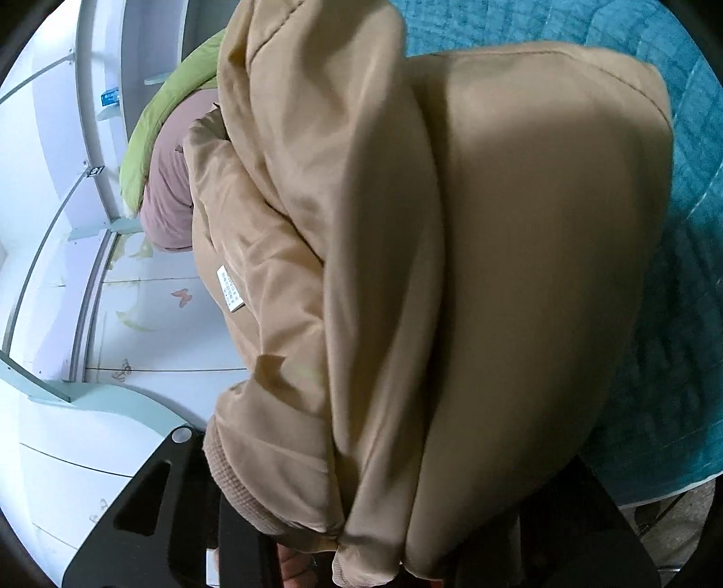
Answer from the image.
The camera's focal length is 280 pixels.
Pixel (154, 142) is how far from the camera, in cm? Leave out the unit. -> 43.4
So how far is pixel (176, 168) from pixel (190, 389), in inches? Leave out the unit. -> 27.3
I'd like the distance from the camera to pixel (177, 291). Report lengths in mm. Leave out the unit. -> 941
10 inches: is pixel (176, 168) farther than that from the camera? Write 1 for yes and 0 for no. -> 1
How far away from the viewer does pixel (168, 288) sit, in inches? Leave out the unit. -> 36.7
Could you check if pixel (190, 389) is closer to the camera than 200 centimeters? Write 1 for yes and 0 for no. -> 1
